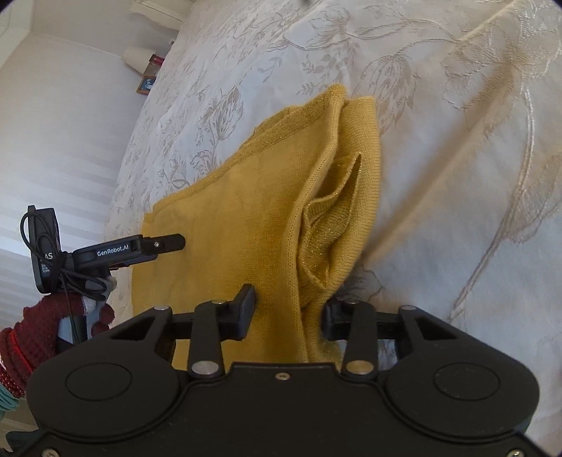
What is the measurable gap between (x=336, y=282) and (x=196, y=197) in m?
0.218

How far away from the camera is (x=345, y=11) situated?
0.165 meters

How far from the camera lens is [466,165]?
88 millimetres

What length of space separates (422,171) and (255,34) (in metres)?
0.341

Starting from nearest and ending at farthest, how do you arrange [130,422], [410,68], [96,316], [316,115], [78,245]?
[130,422], [410,68], [316,115], [96,316], [78,245]

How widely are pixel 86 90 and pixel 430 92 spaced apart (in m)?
2.241

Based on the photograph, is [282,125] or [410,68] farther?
[282,125]

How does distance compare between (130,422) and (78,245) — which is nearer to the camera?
(130,422)

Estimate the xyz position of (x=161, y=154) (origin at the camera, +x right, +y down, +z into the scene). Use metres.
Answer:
(-0.265, -0.164, 0.503)

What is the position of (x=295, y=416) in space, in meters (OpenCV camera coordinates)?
(0.002, 0.037, 0.042)

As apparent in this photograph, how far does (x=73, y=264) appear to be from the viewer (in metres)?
0.194

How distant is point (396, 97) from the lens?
0.125 meters

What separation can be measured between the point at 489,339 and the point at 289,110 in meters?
0.195

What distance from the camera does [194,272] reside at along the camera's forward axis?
0.783 ft

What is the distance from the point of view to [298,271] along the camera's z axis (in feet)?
0.379

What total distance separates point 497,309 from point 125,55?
2313 millimetres

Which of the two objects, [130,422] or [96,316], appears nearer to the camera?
[130,422]

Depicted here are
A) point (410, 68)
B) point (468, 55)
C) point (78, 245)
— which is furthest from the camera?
point (78, 245)

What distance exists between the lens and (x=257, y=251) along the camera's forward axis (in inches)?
6.95

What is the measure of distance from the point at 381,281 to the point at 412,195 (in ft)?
0.144

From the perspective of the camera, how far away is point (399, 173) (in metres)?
0.121

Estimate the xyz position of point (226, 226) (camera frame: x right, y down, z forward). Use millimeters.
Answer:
(-48, -4, 214)

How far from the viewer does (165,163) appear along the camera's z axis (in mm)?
459
